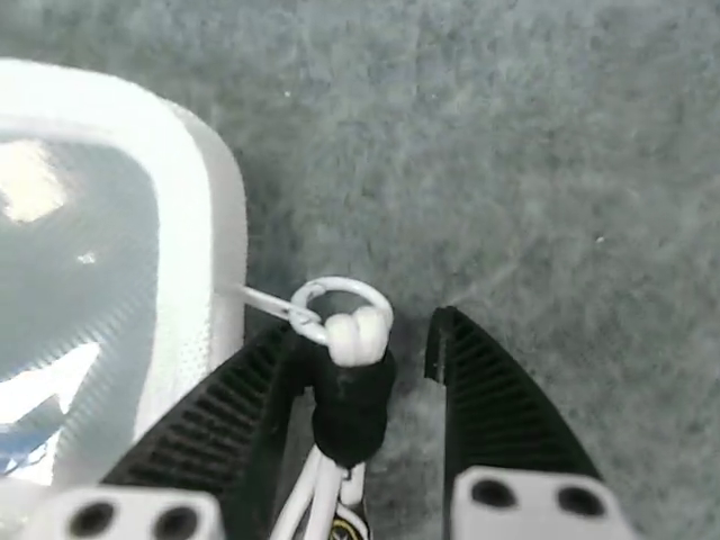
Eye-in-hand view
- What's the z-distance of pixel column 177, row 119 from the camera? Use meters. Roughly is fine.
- roughly 0.09 metres
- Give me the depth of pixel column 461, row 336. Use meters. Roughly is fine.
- roughly 0.12 metres
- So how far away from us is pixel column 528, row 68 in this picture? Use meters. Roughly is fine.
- roughly 0.10 metres
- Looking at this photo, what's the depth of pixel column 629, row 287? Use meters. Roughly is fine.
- roughly 0.12 metres
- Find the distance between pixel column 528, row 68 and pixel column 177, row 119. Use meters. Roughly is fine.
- roughly 0.07 metres
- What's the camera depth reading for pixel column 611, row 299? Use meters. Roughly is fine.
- roughly 0.12 metres
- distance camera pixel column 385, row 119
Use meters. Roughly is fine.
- roughly 0.11 metres
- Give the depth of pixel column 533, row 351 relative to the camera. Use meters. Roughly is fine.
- roughly 0.12 metres
